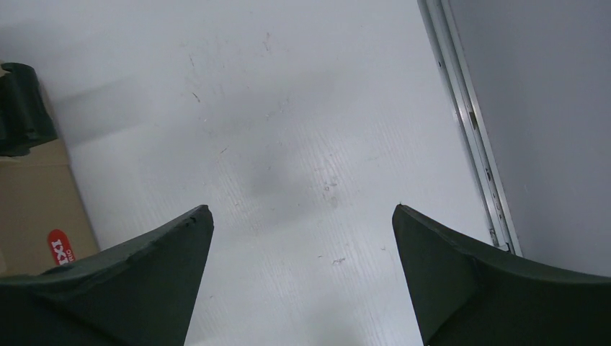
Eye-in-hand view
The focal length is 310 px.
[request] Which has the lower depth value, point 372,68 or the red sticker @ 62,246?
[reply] the red sticker @ 62,246
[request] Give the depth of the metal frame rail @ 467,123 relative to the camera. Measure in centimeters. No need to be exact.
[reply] 40 cm
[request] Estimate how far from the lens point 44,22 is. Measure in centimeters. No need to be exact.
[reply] 35 cm
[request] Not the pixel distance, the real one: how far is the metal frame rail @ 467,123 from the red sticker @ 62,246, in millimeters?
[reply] 474 mm
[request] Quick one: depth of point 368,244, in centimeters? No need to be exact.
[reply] 39 cm
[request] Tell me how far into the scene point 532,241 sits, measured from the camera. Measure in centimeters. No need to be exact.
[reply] 41 cm
